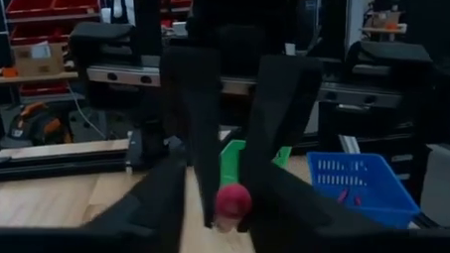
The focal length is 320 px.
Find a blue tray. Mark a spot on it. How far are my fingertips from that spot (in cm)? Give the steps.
Where the fingertips would meet: at (218, 165), depth ≈ 11.0 cm
Blue tray: at (358, 172), depth ≈ 51.7 cm
Forward = object depth - fingertip depth = 51.7 - 11.0 = 40.7 cm
Right of the fingertips ≈ 26.3 cm
Down from the fingertips ≈ 8.3 cm
Straight-line distance = √(forward² + right² + down²) = √(40.7² + 26.3² + 8.3²) = 49.2 cm
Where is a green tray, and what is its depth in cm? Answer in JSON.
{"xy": [229, 155], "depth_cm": 58.2}
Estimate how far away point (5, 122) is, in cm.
304.8
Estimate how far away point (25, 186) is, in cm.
61.5
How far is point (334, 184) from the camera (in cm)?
53.0
